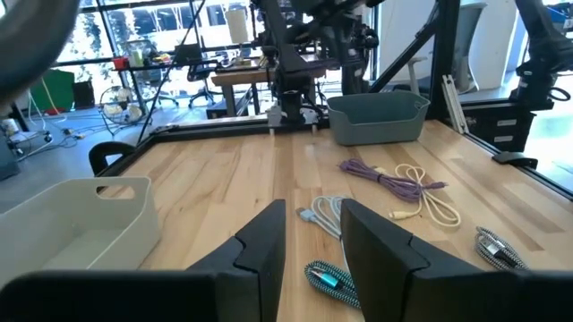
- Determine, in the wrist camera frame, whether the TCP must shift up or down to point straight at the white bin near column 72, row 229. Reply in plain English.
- It has to go down to point at the white bin near column 72, row 229.
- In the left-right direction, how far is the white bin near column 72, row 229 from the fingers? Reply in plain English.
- 30.6 cm left, approximately.
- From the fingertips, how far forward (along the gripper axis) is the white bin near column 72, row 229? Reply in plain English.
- About 24.0 cm, forward only.
